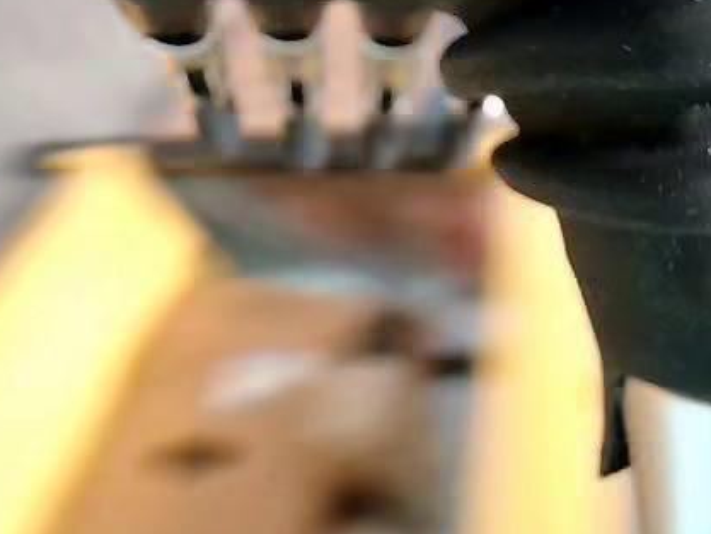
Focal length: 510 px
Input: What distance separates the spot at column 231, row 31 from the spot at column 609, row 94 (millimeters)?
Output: approximately 94 millimeters
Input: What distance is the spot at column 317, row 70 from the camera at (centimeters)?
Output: approximately 13.1 centimeters
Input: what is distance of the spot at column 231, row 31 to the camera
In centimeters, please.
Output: approximately 12.5 centimeters
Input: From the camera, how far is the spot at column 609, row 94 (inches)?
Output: approximately 2.5 inches
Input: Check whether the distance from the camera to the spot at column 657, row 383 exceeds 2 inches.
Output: yes
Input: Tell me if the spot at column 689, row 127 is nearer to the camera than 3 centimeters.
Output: no
